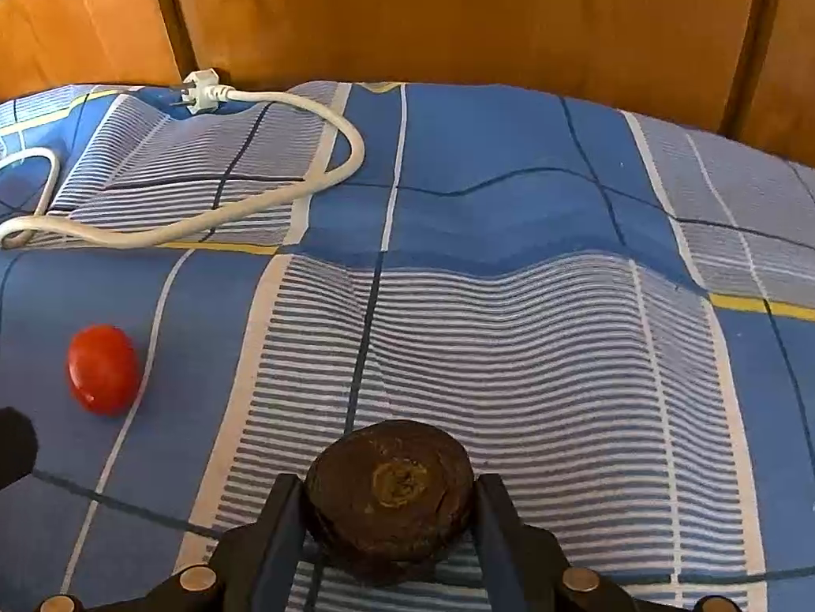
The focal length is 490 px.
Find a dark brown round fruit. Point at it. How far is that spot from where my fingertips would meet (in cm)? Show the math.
Where the fingertips would meet: at (390, 490), depth ≈ 12.9 cm
Dark brown round fruit: at (390, 490), depth ≈ 10.9 cm
Forward = object depth - fingertip depth = 10.9 - 12.9 = -2.0 cm
Right of the fingertips ≈ 0.0 cm
Down from the fingertips ≈ -0.6 cm
Distance = √(forward² + right² + down²) = √((-2.0)² + 0.0² + (-0.6)²) = 2.1 cm
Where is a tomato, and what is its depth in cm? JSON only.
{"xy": [102, 355], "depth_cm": 13.9}
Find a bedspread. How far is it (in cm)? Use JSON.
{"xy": [715, 366], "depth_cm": 13.8}
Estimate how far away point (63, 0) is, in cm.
22.3
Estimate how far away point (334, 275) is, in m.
0.172
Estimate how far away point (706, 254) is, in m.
0.171
